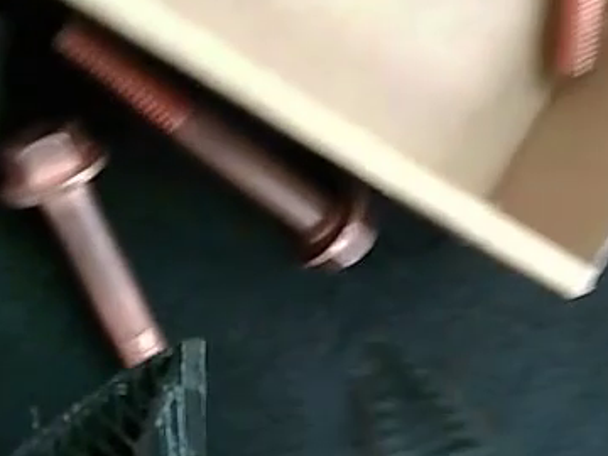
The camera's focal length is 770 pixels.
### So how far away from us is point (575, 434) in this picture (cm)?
roughly 20.5 cm

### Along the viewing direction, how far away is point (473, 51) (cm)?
roughly 16.2 cm

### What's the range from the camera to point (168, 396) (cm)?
roughly 11.3 cm

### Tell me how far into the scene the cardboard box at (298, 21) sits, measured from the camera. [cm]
roughly 14.6 cm

